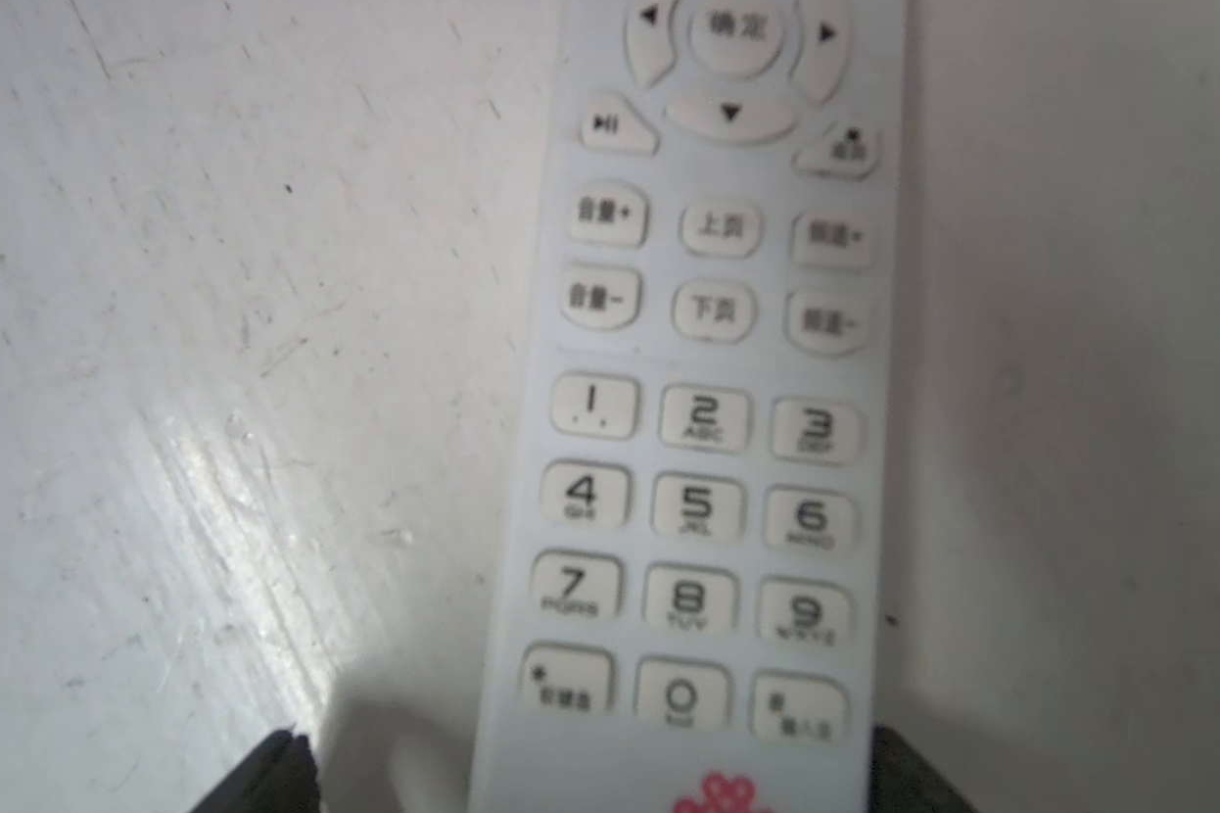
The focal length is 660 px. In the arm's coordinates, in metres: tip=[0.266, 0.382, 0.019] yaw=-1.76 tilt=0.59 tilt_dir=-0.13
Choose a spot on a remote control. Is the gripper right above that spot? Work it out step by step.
Remote control: pixel (669, 776)
Spot straight below the gripper: (577, 761)
Offset right in the picture ≈ 0.013 m
Offset up in the picture ≈ 0.002 m
Picture right, in the arm's axes = (cos(yaw), sin(yaw)) = (cos(-1.76), sin(-1.76)) = (-0.188, -0.982)
Picture up, in the arm's axes = (-sin(yaw), cos(yaw)) = (0.982, -0.188)
Move = offset right × picture right + offset up × picture up = 0.013 × (-0.188, -0.982) + 0.002 × (0.982, -0.188) = (0.000, -0.013) m
Target = tip + move = (0.266, 0.382) + (0.000, -0.013) = (0.266, 0.369) m
Length of the move = √(0.000² + (-0.013)²) = 0.013 m
Lined up (within 0.02 m)? 0.013 < 0.02, so yes
